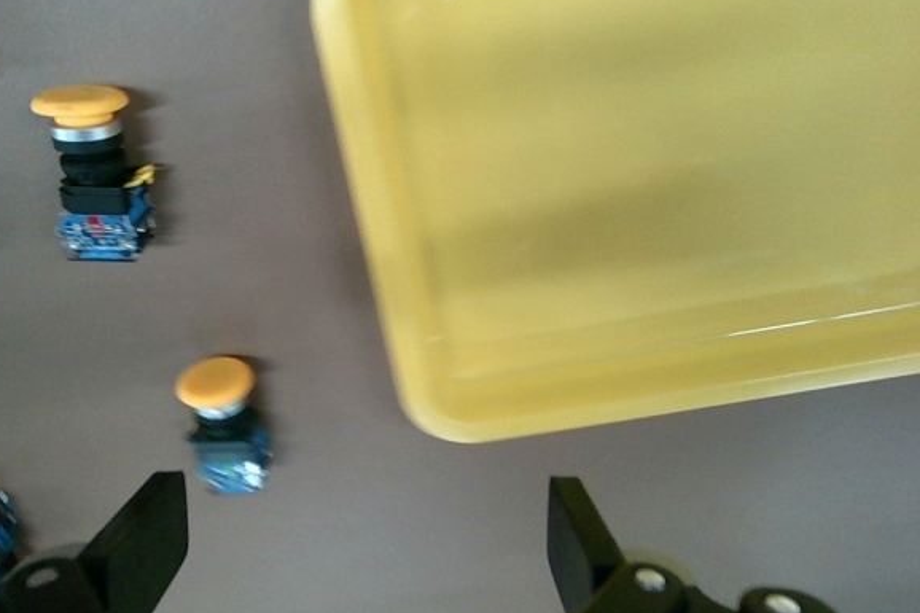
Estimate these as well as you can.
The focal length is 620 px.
Specify the displacement of the fingertips to the yellow-orange cap at (80, 107), resolved along the gripper's left-right, up-down and forward-back axes. I need it in m.
Left: 0.130 m; up: 0.115 m; forward: 0.111 m.
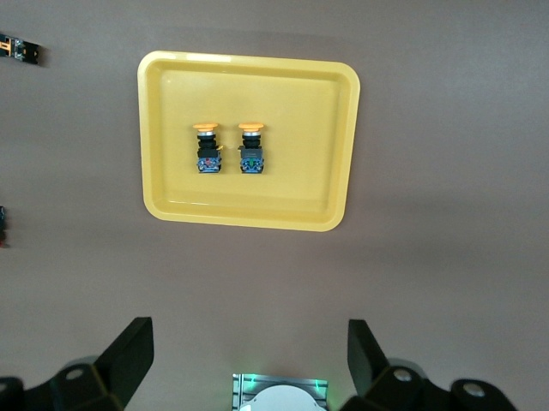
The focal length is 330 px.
Specify the displacement of the fingertips to the yellow-orange cap at (249, 128), resolved along the gripper's left-right, up-down and forward-back axes. I need it in m.
Left: 0.028 m; up: 0.140 m; forward: 0.368 m.
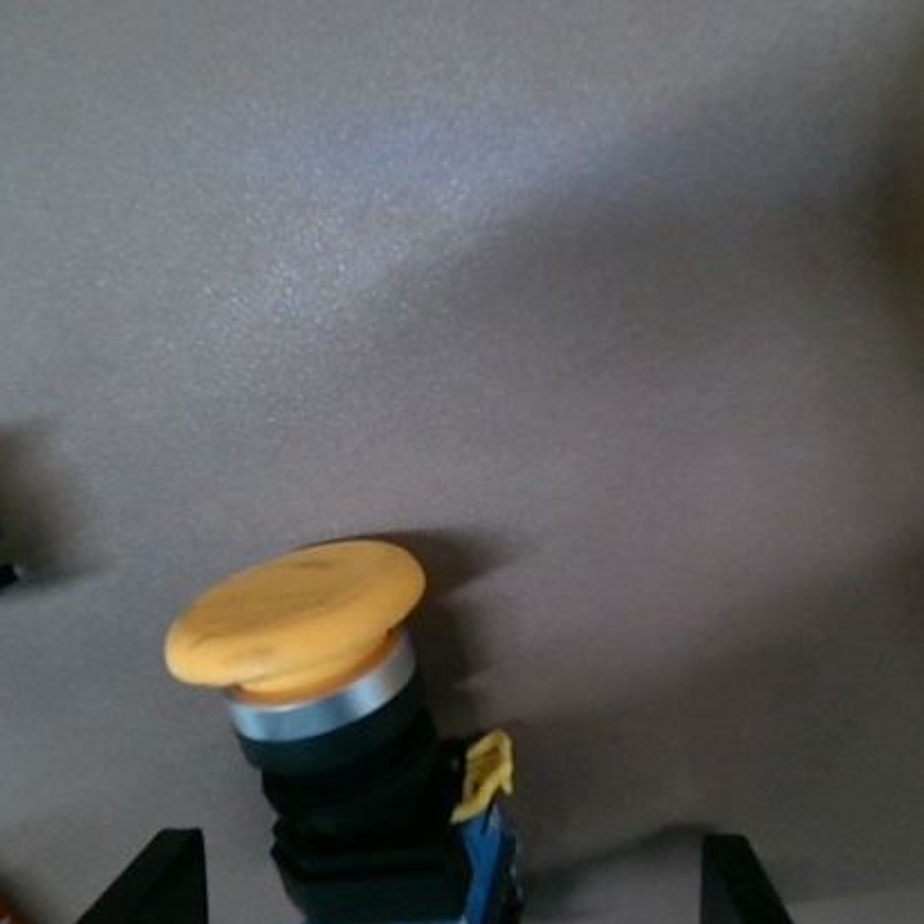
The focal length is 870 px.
Specify the displacement of the fingertips to the yellow-orange cap at (299, 622), resolved along the gripper's left-right, up-down and forward-back axes. I need it in m.
Left: 0.020 m; up: 0.053 m; back: 0.037 m.
